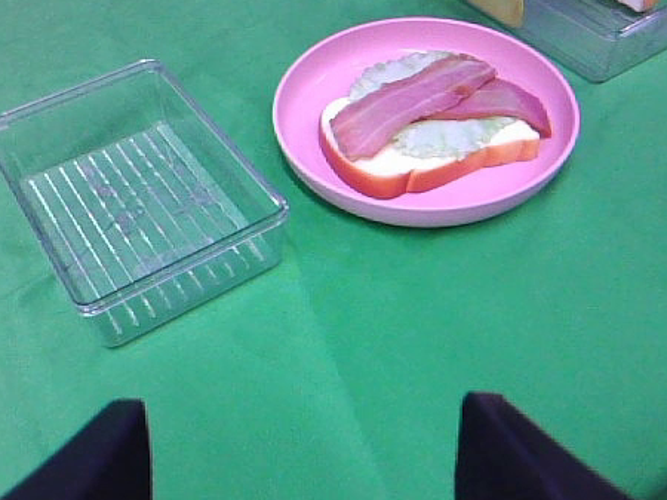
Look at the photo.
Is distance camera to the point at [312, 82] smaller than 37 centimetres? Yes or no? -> No.
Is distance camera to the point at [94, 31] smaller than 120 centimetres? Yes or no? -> Yes.
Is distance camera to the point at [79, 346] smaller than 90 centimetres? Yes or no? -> Yes.
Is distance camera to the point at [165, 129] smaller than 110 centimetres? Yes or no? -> Yes.
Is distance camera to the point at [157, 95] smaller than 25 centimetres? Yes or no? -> No.
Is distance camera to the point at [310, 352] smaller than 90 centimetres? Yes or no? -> Yes.
